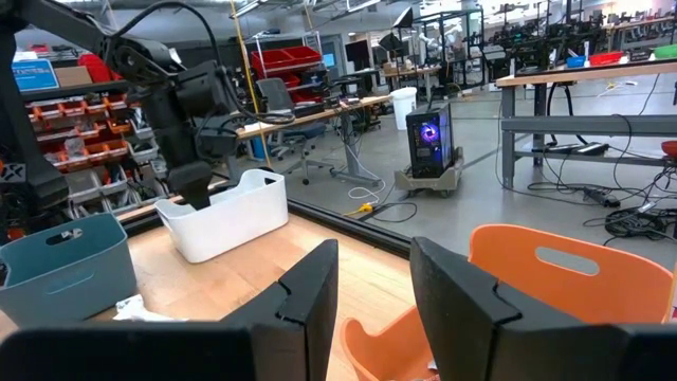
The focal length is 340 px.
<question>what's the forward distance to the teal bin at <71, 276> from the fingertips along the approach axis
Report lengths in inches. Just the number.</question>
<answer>9.6</answer>
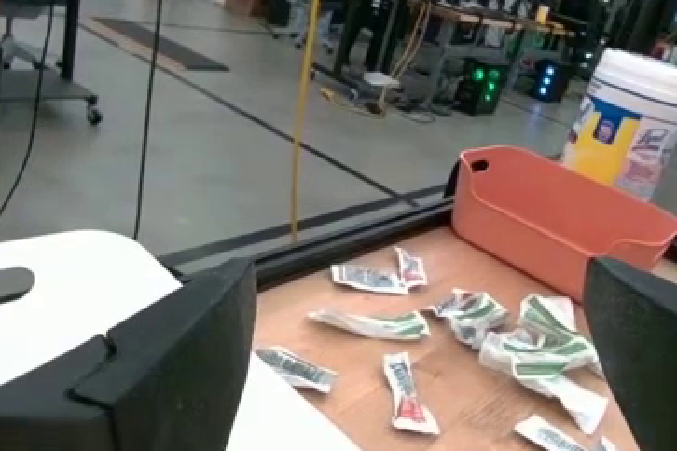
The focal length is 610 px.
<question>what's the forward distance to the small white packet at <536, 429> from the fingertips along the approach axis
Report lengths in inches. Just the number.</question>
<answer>7.1</answer>
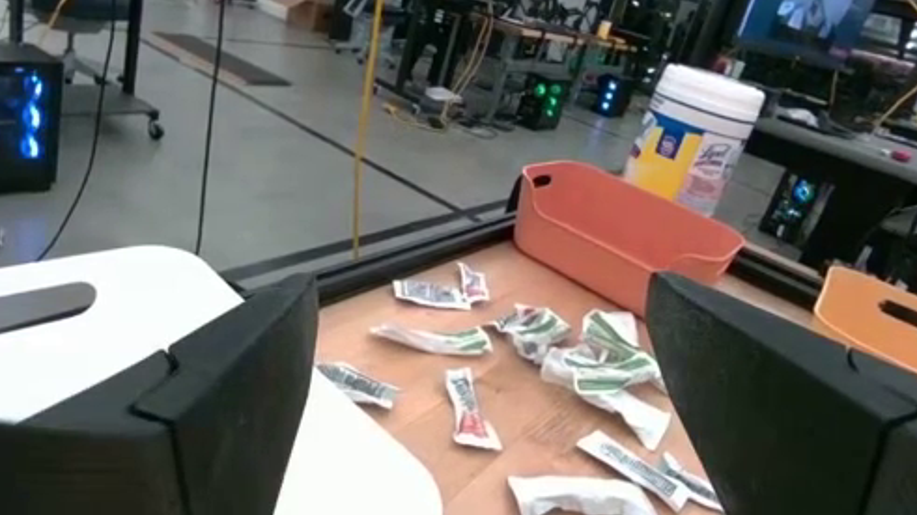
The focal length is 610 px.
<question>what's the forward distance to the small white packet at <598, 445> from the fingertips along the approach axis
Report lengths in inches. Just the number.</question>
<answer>7.1</answer>
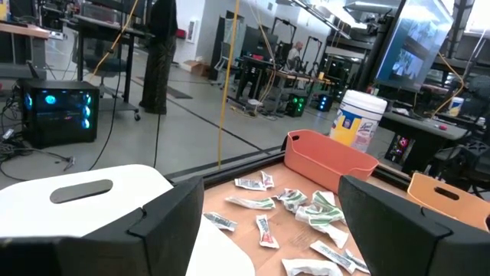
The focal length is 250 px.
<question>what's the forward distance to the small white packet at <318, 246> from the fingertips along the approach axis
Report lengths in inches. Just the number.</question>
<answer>7.1</answer>
